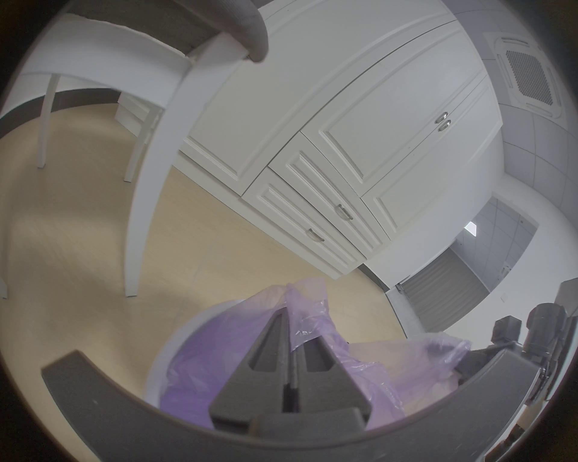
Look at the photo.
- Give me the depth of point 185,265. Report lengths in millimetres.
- The depth is 364 mm.
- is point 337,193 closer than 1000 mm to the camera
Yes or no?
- yes
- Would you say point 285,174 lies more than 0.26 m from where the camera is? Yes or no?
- yes
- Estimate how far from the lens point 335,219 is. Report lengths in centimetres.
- 73.3 cm.
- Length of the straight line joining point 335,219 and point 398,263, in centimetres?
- The distance is about 169.5 cm.
